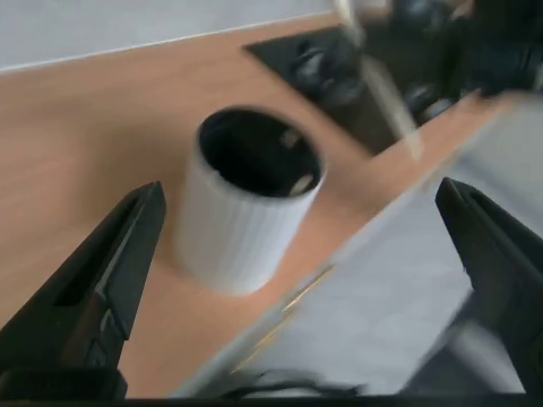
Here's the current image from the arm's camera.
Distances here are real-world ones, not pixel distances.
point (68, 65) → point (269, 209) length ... 587 mm
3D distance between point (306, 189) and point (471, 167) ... 1978 mm
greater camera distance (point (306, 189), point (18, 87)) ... point (18, 87)
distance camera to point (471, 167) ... 2037 mm
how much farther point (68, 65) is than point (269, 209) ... 349 mm
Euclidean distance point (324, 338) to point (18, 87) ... 1239 mm
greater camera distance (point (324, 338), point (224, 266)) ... point (324, 338)
